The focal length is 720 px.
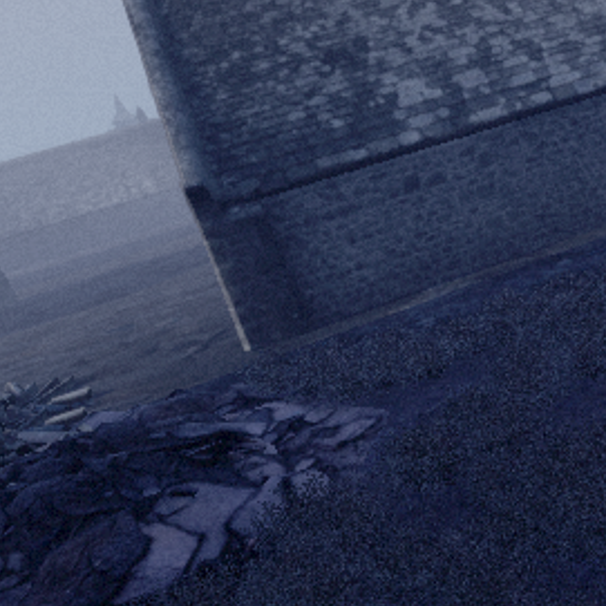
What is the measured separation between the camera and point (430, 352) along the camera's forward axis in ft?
35.9

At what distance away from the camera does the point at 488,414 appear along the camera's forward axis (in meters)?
7.53

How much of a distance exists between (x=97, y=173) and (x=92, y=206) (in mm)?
4038

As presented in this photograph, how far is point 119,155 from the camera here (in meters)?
79.7

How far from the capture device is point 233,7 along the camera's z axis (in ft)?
60.3

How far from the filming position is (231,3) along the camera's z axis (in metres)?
18.5

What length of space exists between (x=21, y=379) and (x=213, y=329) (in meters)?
5.52

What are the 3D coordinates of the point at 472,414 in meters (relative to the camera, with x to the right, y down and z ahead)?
(1.85, 1.21, 7.56)

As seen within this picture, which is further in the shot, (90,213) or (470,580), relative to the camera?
(90,213)

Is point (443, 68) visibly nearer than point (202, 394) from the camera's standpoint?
No

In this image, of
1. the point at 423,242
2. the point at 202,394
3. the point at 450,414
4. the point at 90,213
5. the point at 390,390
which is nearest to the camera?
the point at 450,414

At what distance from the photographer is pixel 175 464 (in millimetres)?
8962

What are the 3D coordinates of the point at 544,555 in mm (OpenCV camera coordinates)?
(1824, 1908, 4987)

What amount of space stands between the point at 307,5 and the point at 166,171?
200 ft

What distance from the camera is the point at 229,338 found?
57.4 ft

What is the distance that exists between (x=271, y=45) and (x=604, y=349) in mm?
11611

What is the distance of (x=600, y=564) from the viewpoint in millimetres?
4593

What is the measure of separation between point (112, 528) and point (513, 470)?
4.23 meters

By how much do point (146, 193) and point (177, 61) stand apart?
6012cm

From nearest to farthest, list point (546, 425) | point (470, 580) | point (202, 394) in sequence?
1. point (470, 580)
2. point (546, 425)
3. point (202, 394)

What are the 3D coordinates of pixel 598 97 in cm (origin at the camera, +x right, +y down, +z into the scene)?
(654, -444, 1601)

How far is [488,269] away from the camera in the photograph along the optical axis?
15.9 meters

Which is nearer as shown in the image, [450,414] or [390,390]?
[450,414]
